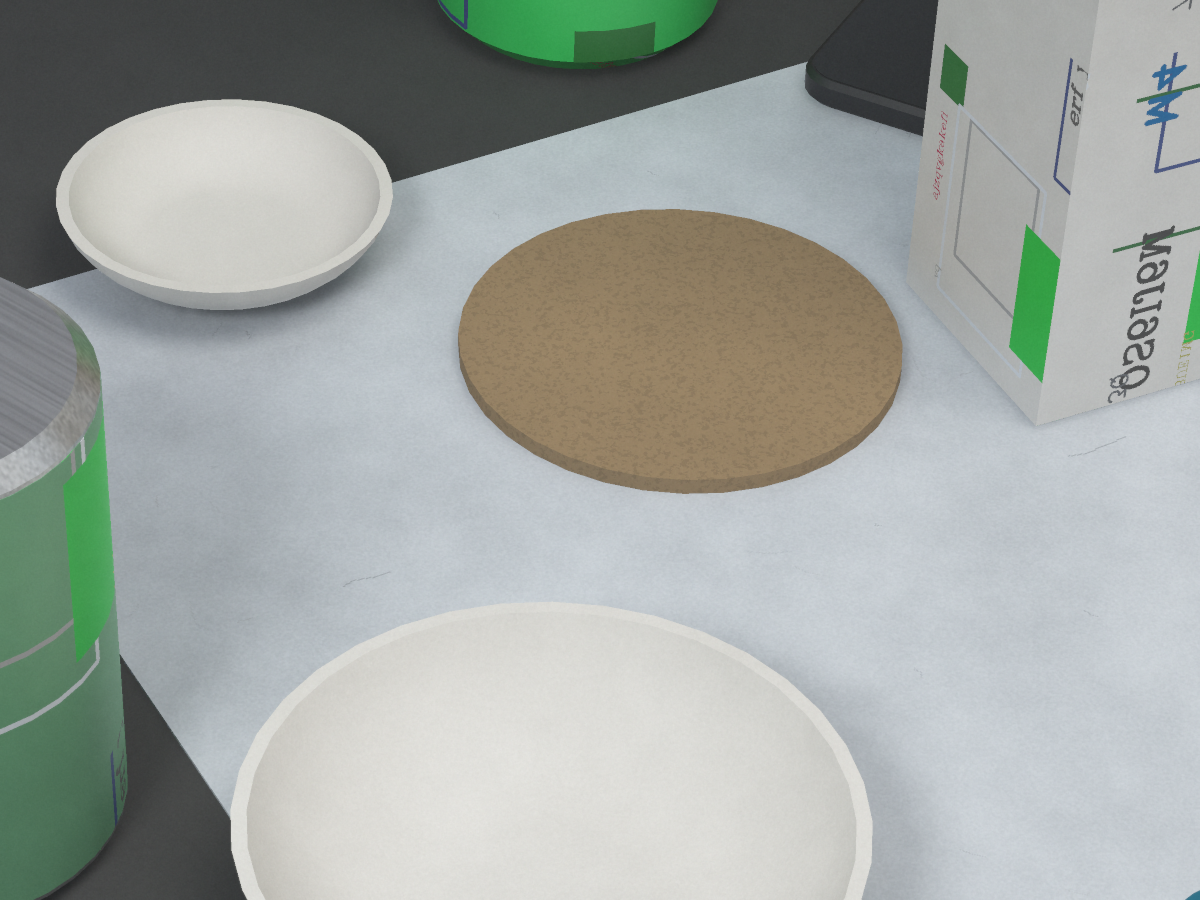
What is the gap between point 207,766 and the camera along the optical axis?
711 millimetres

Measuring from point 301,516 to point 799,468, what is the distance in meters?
0.112

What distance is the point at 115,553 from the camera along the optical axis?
0.761 metres

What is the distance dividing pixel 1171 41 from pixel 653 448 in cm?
14.5

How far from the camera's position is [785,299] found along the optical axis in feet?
2.737

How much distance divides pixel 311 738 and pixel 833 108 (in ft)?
0.946

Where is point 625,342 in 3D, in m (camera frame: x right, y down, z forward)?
(0.006, -0.025, 0.819)

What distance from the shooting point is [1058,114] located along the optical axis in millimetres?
760

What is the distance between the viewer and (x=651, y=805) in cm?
69.9

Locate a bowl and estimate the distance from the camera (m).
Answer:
[224,202], 0.856 m

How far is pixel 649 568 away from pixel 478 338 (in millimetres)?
85

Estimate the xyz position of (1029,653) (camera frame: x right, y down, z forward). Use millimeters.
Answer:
(91, 43, 747)

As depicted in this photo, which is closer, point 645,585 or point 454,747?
point 454,747

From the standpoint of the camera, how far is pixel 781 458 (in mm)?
788

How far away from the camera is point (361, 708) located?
27.29 inches

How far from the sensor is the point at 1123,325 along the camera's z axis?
0.798 m

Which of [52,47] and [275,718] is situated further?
[52,47]

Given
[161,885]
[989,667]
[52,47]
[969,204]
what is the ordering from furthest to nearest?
[52,47], [969,204], [989,667], [161,885]
